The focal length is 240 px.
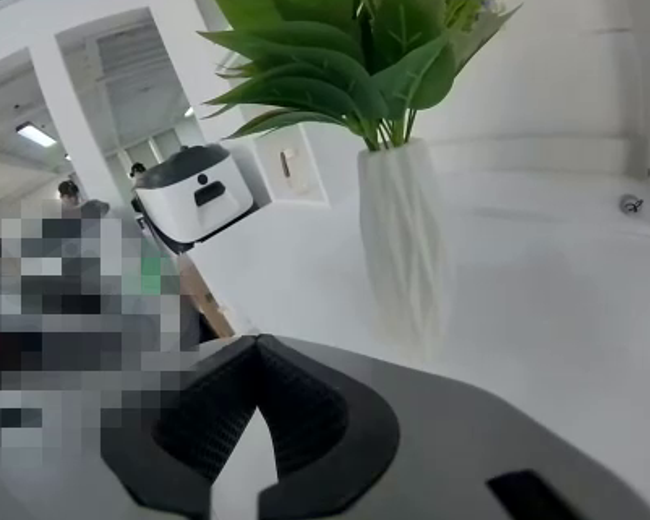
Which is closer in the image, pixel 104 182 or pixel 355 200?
pixel 355 200

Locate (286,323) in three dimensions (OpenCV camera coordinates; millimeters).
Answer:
(-55, 94, 361)

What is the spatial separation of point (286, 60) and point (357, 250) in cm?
38.3

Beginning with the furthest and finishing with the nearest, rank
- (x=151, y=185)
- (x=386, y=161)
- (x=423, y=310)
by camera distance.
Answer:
(x=151, y=185) > (x=423, y=310) > (x=386, y=161)

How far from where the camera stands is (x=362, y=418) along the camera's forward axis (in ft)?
0.215

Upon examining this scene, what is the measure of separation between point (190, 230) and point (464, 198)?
1.045 meters

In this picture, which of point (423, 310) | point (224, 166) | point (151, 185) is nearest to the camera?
point (423, 310)

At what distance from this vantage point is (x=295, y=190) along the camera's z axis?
77.2 centimetres

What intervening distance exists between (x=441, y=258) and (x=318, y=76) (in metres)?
0.146

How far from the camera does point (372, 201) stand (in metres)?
0.169

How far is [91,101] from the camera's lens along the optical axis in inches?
68.06

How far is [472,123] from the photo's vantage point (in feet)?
1.641

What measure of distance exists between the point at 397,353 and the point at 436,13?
0.280 m

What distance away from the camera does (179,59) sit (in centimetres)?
107.2

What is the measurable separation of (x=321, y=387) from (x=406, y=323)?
152 millimetres

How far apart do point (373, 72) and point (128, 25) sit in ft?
8.101

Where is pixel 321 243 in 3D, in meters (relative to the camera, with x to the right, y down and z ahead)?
(-0.006, -0.033, 0.519)

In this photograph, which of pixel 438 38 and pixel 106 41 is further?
pixel 106 41

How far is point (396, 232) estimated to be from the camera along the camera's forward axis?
169 mm

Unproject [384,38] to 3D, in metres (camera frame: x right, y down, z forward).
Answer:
(0.037, -0.107, 0.094)

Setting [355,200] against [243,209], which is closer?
[355,200]

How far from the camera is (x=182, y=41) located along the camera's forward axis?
0.925 m

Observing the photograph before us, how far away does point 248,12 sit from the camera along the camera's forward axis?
70 millimetres
